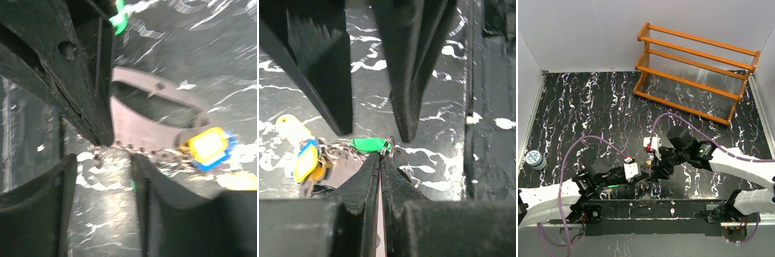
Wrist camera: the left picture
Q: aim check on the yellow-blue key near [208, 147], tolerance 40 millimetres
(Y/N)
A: N
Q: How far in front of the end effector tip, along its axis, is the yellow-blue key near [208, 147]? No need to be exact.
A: Around 3 centimetres to go.
